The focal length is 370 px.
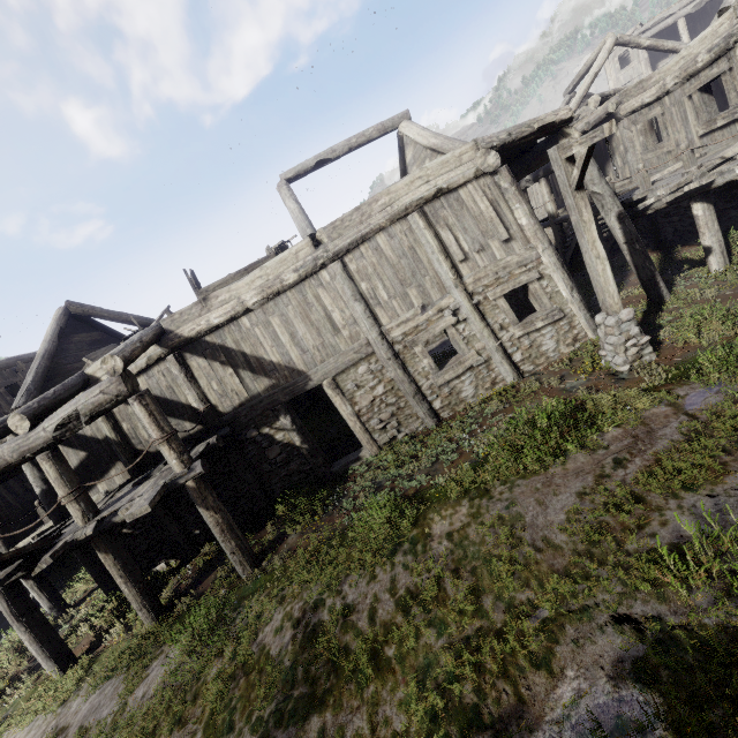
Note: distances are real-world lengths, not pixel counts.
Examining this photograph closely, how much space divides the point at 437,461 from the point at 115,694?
7.24 m

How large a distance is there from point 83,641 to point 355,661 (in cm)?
847

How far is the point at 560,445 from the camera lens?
6.53 m

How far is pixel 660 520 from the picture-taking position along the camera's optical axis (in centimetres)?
457

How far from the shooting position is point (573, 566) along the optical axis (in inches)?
180

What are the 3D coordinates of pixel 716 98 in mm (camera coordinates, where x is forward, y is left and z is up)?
(18969, -17872, 13901)

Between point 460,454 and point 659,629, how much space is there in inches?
185

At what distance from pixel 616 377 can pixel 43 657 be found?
1365 centimetres

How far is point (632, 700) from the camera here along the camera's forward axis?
10.7ft

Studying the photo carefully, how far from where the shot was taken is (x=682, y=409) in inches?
235

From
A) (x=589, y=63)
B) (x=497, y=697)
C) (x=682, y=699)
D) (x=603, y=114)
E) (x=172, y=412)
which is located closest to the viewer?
(x=682, y=699)

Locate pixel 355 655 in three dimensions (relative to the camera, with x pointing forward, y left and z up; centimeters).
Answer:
(485, 17, -376)

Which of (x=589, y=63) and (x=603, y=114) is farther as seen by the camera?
(x=589, y=63)

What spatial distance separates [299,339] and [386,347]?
228cm

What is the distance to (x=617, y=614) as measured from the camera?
3.88 m

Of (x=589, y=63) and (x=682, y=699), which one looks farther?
(x=589, y=63)

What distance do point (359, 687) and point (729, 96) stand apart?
15.9 meters

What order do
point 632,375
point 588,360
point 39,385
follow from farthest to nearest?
point 39,385 → point 588,360 → point 632,375

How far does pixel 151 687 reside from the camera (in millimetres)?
6203

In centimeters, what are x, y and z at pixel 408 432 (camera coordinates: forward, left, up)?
(997, -107, -173)

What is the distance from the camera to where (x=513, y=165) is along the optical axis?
11.5m

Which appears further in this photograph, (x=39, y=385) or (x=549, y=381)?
(x=39, y=385)

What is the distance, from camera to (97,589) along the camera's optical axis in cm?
1127
